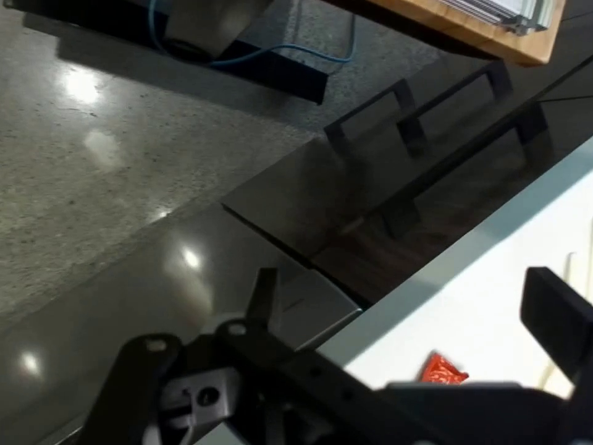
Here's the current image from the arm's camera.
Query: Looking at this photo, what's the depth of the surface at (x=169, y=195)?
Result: 42.4in
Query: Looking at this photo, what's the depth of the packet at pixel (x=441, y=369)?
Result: 13.2in
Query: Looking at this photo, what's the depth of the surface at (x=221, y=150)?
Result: 43.1in
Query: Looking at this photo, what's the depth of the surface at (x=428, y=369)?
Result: 13.0in
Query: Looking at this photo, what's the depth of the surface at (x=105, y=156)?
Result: 40.4in
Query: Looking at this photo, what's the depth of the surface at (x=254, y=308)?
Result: 5.1in
